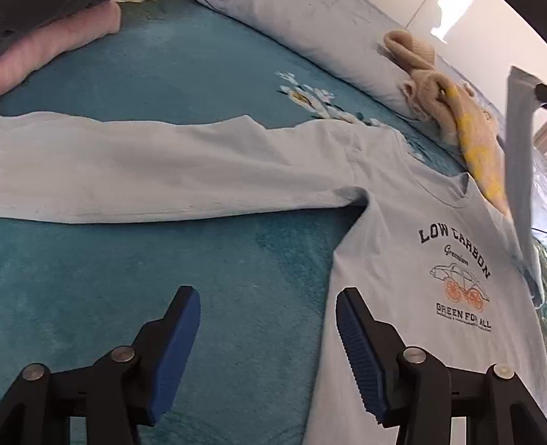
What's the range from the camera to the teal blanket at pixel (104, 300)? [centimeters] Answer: 14.6
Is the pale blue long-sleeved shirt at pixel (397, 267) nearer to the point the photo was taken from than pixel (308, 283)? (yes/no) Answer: no
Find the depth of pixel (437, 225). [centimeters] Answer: 31.3
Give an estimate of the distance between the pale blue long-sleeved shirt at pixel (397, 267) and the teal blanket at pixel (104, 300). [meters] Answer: 0.220
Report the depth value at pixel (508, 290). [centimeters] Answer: 31.0
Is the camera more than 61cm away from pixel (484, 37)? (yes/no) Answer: yes
